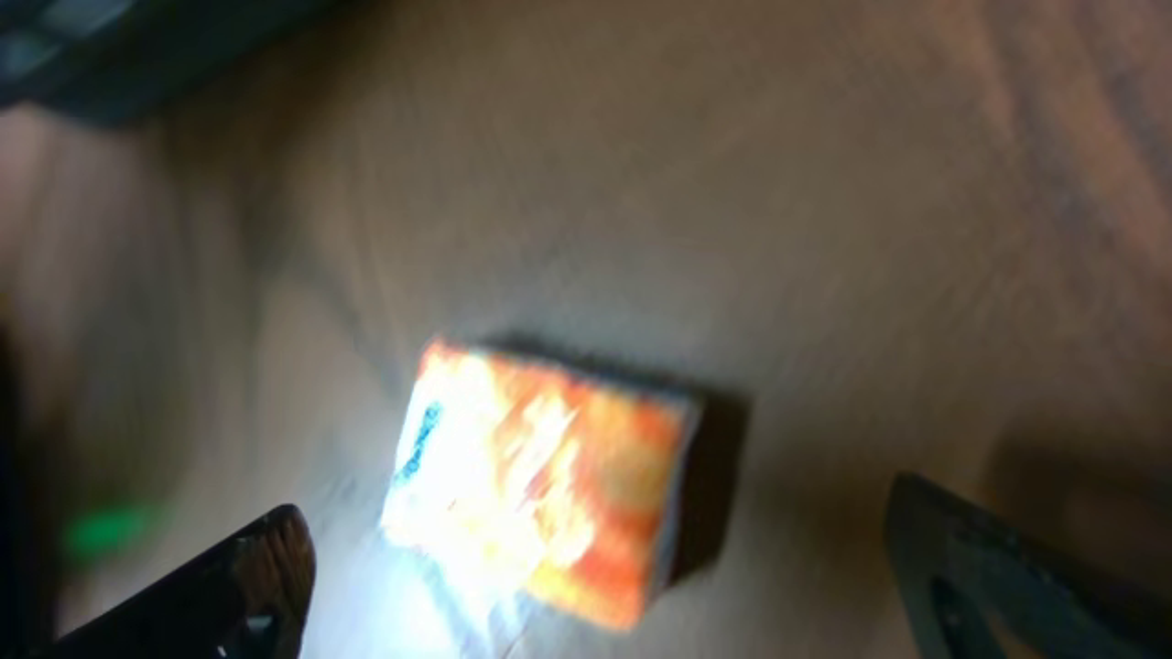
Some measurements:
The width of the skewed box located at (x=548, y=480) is 5.3 centimetres.
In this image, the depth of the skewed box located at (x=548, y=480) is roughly 14.1 centimetres.
